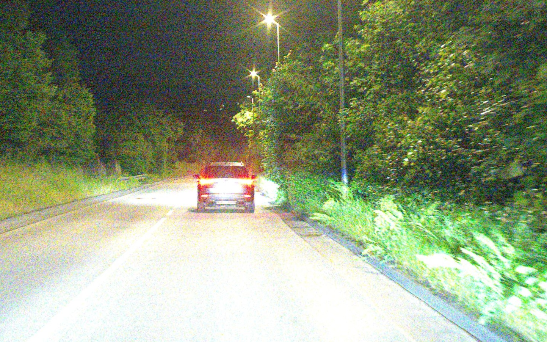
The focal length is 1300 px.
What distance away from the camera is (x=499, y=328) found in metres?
11.2

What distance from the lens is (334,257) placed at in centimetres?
2161

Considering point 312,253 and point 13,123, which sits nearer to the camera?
point 312,253

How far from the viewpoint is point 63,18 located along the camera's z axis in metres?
55.8

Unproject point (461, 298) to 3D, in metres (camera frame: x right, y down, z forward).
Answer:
(1.90, 1.28, 13.21)

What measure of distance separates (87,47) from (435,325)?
46.3m

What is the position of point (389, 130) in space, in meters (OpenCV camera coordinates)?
(2.21, -0.77, 24.76)

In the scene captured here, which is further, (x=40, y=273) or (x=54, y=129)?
(x=54, y=129)

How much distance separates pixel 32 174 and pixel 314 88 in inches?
494

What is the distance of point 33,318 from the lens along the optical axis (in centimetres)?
1262

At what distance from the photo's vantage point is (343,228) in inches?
1042

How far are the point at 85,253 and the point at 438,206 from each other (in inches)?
254

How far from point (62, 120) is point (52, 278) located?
33.4 meters

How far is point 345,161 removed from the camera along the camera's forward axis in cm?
3379

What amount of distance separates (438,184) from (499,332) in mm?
8348

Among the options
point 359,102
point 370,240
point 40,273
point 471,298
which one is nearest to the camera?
point 471,298

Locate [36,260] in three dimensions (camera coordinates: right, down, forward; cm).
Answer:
(-373, 140, 2034)

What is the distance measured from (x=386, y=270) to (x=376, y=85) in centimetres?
1196

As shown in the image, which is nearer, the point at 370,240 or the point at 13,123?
the point at 370,240

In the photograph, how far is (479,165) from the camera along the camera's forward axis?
54.8 feet

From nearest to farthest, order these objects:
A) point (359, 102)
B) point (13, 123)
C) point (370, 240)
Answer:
1. point (370, 240)
2. point (359, 102)
3. point (13, 123)

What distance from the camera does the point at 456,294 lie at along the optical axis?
44.0ft

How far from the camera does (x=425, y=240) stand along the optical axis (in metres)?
16.6
